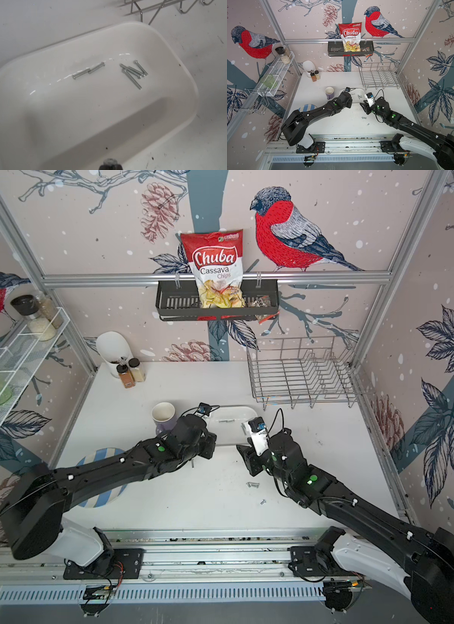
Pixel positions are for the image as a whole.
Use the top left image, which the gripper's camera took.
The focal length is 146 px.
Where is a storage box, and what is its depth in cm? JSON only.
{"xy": [85, 118], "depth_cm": 22.7}
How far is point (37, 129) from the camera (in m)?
0.212
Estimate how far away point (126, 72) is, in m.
0.263
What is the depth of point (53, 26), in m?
0.289
